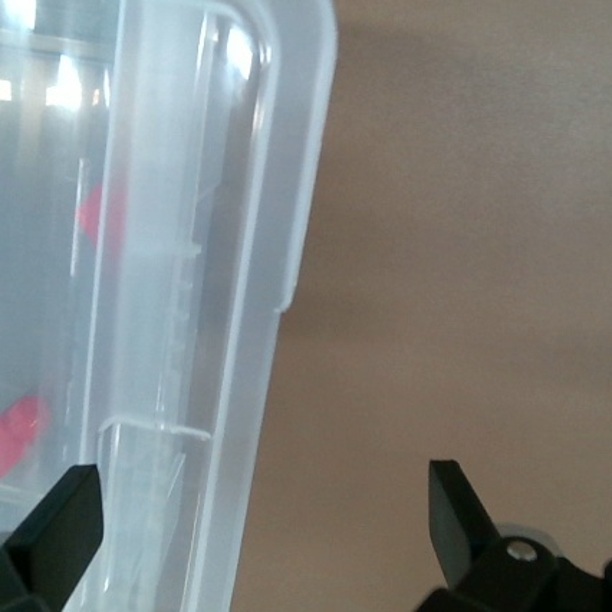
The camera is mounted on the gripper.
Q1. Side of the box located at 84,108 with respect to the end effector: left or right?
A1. Left.

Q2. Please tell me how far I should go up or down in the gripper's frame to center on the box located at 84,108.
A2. 13.5 centimeters up.

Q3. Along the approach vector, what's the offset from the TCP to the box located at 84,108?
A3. 17.9 centimeters.

